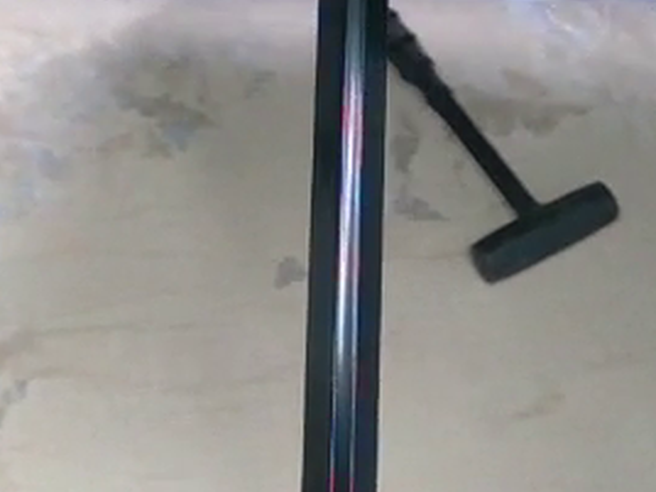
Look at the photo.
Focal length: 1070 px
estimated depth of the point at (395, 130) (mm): 566
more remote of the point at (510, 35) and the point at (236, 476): point at (510, 35)
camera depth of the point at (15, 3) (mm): 640
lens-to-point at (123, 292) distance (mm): 533
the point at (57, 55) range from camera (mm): 617
